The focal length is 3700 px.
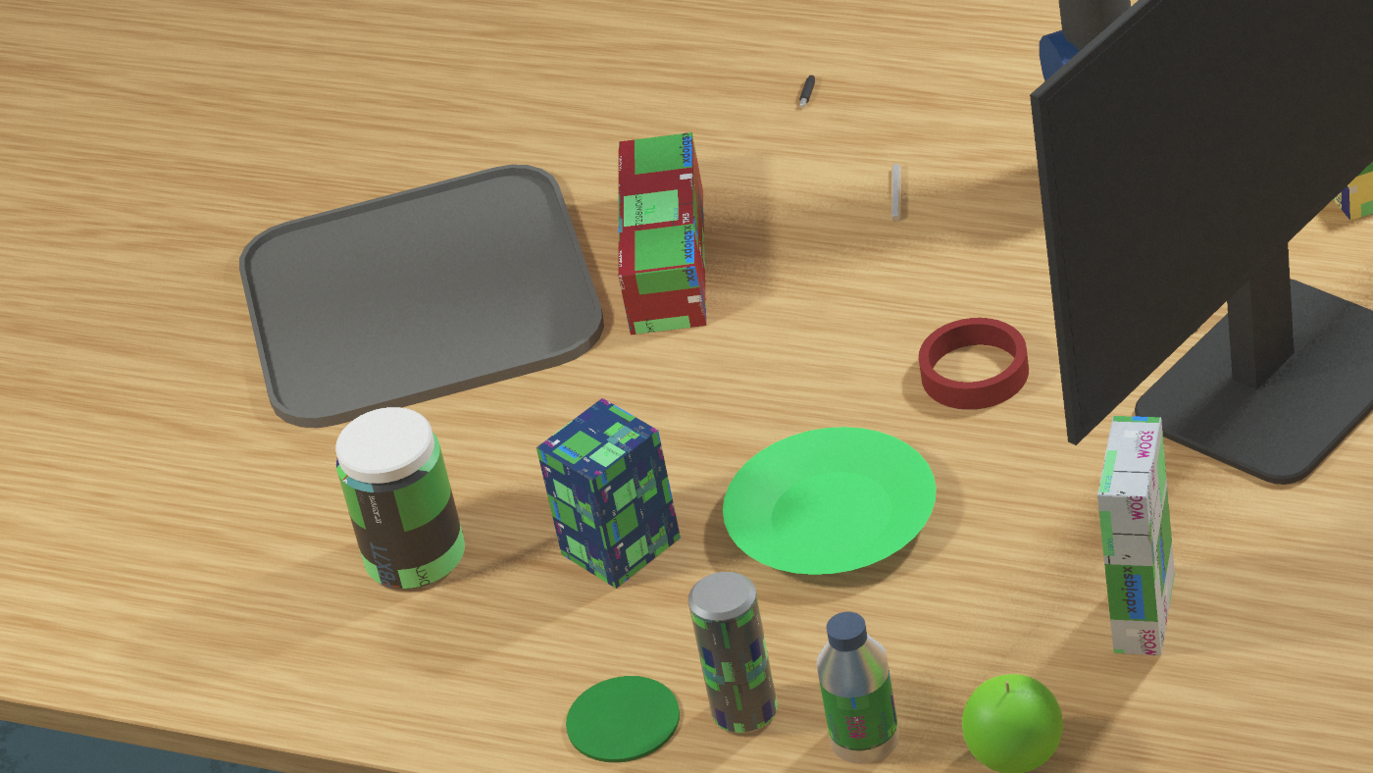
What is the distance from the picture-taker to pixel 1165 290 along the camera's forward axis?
2.92m

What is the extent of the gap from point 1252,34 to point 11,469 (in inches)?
46.28

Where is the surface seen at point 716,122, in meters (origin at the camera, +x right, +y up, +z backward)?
(0.029, 0.252, -3.528)

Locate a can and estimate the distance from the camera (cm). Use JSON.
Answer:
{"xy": [733, 651], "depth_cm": 285.3}

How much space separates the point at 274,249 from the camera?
347.6cm

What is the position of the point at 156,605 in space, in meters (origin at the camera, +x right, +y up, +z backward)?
(-0.449, -0.186, -3.132)

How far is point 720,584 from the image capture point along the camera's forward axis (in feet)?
9.37

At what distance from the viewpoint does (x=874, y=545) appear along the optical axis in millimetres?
3044

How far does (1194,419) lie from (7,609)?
1.02m

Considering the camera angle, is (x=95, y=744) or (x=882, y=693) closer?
(x=882, y=693)

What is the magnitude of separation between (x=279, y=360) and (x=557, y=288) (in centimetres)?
26.1

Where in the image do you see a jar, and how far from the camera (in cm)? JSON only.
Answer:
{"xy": [399, 497], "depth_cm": 302.7}

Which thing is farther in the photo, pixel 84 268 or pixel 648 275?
pixel 84 268

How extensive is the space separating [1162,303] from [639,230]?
22.63 inches

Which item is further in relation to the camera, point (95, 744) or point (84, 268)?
point (95, 744)

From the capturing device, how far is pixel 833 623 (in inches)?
110.90

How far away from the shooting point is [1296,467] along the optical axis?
3.04 m

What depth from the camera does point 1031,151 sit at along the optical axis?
3422mm

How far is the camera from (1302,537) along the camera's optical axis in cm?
298.9
